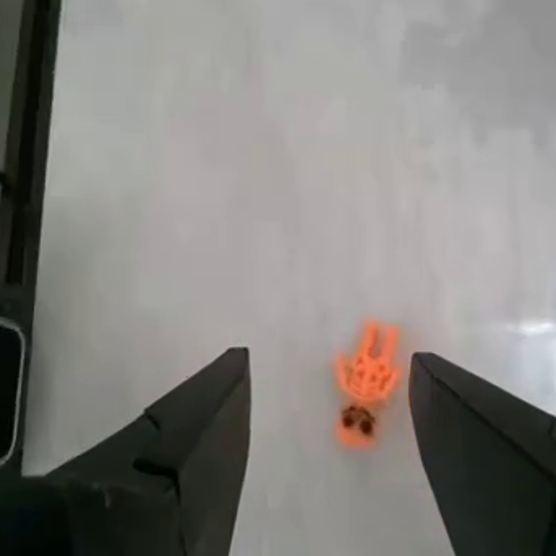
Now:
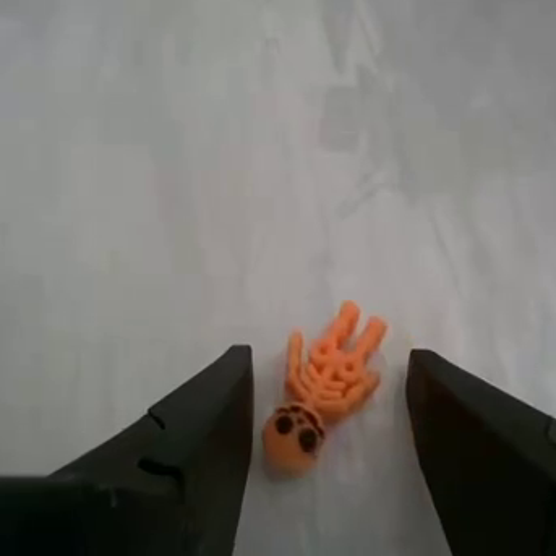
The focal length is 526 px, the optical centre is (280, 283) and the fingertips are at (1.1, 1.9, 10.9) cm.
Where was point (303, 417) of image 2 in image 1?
[361, 413]
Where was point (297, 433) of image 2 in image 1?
[358, 426]
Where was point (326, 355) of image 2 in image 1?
[362, 362]
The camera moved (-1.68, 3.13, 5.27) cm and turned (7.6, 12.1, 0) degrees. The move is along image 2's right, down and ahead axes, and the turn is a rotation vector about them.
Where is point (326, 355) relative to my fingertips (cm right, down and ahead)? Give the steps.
Match in image 1: (362, 362)
Lens distortion: small
With the camera's turn undone = (362, 362) rotated by (-7.6, -12.1, 0) degrees = (251, 434)
Parallax in y = 434 - 355 = 79 px
Pixels from centre = 434 - 283 = 151 px
Depth = (focal length * move down - pixels from centre * move ahead) / parallax = (526 * 3.13 - 151 * 5.27) / 79 = (1646.38 - 795.77) / 79 = 850.61 / 79 = 10.8 cm
Right of the camera = (x - centre x) * depth / focal length = (326 - 280) * 10.8 / 526 = 0.9 cm
Down from the camera = (y - centre y) * depth / focal length = (355 - 283) * 10.8 / 526 = 1.5 cm
Offset = (right, down, depth) - fingertips = (0.9, 1.5, 10.8) - (1.1, 1.9, 10.9) = (-0.2, -0.4, -0.1) cm
If I closed now, would that point be between the fingertips? yes
